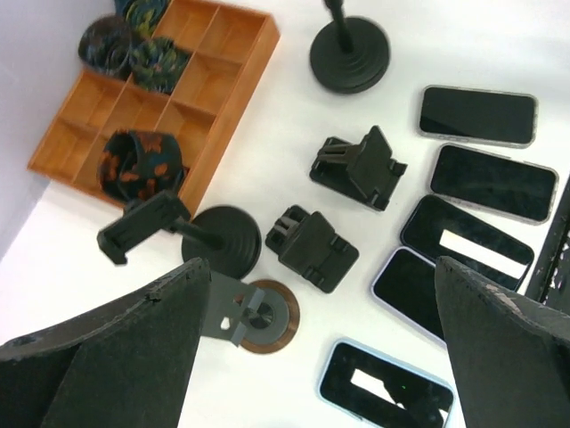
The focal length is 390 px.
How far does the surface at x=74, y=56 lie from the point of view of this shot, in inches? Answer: 24.5 in
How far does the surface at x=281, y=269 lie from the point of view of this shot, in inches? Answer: 20.3 in
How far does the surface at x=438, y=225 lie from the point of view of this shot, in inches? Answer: 18.3 in
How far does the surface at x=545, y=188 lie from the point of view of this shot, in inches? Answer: 17.4 in
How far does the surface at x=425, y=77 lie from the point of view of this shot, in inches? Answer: 20.8 in
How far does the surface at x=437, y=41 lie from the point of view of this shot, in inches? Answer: 21.2 in
